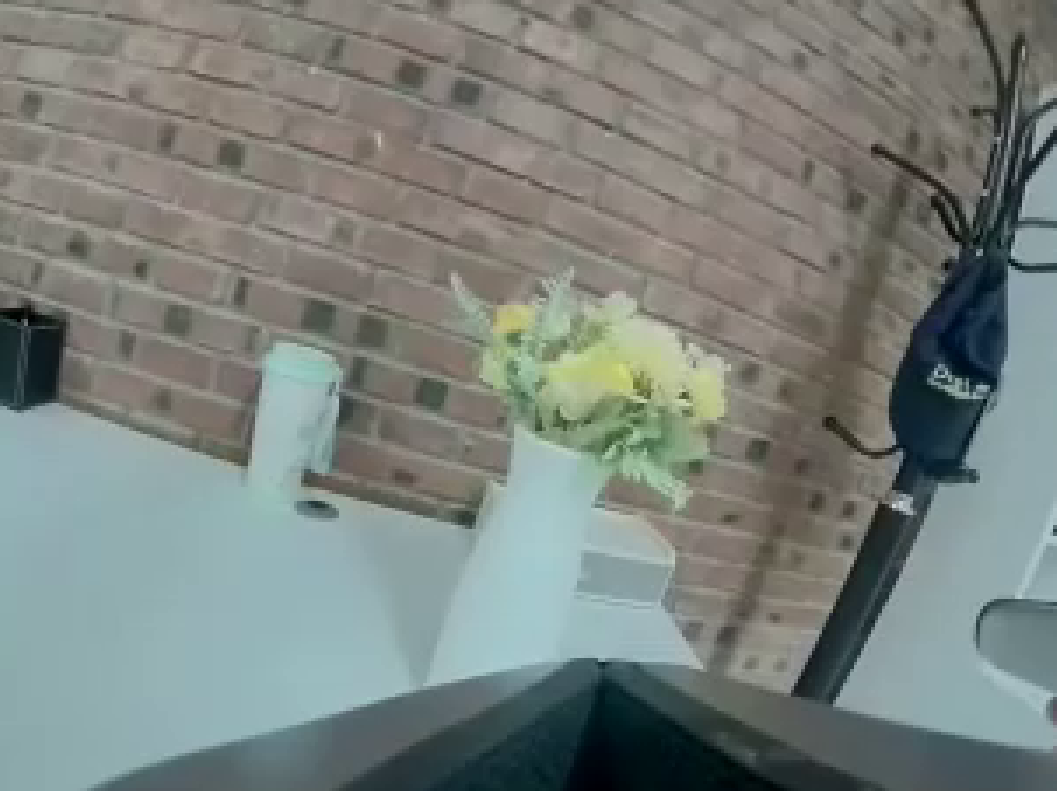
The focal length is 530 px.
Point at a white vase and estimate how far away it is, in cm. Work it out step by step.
Pixel: (526, 561)
Opposite edges: (469, 553), (575, 589)
Size in pixels = √((575 − 469)² + (589 − 553)²) = 112 px
True size ≈ 8.0 cm
Depth = focal length × true size / size in pixels = 530 × 8.0 / 112 = 37.9 cm
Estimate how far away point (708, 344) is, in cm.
79.9
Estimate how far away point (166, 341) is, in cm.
61.1
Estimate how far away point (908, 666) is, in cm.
84.8
